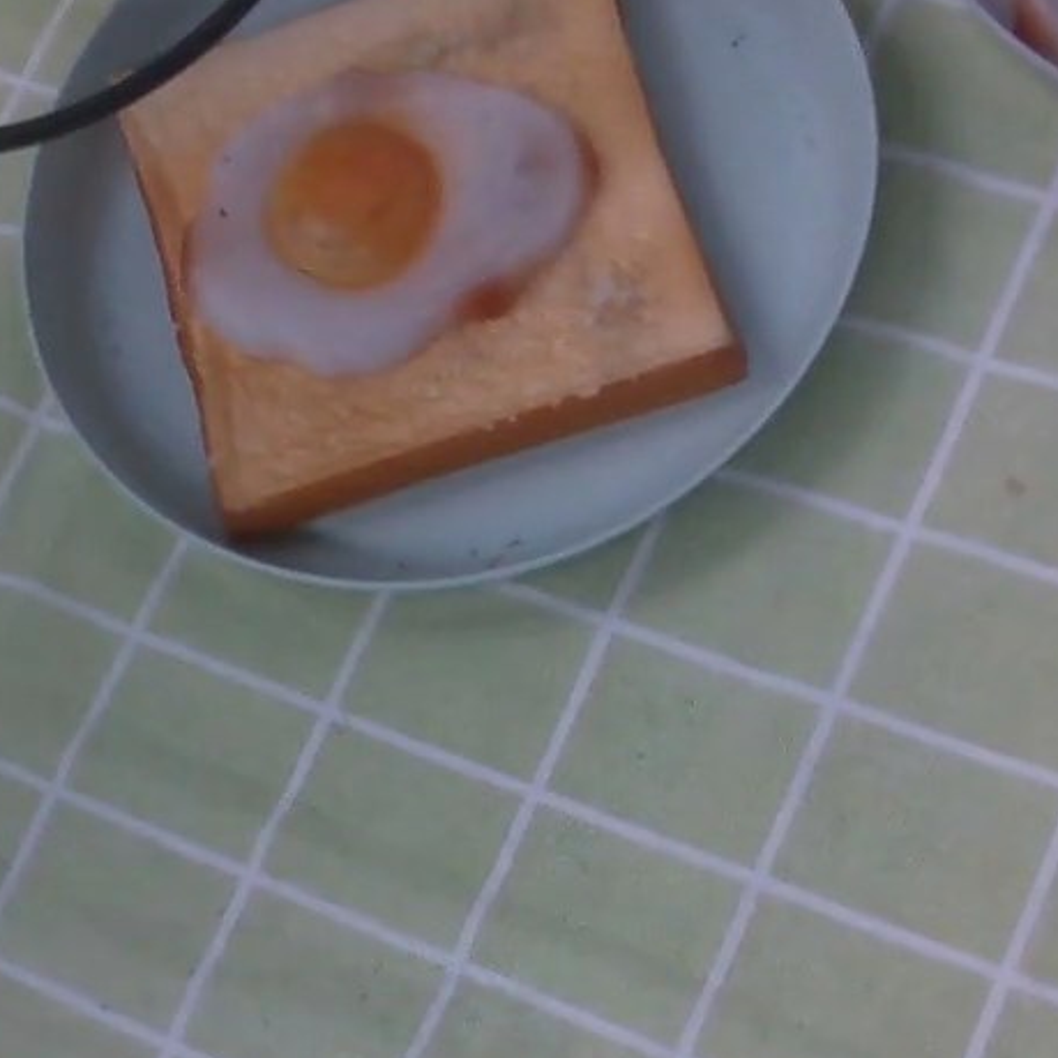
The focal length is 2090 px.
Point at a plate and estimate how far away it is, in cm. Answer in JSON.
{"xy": [741, 26], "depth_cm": 46.4}
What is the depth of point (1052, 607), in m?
0.41
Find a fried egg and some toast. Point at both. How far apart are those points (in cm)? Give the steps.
Fried egg: pixel (402, 180), depth ≈ 45.6 cm
Toast: pixel (607, 342), depth ≈ 43.5 cm
Gap across the image ≈ 5.7 cm
Depth gap = 45.6 - 43.5 = 2.1 cm
Total distance = sqrt(gap across the image^2 + depth gap^2) = sqrt(5.7^2 + 2.1^2) = 6.1 cm
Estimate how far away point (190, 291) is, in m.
0.47
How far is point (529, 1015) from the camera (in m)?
0.42
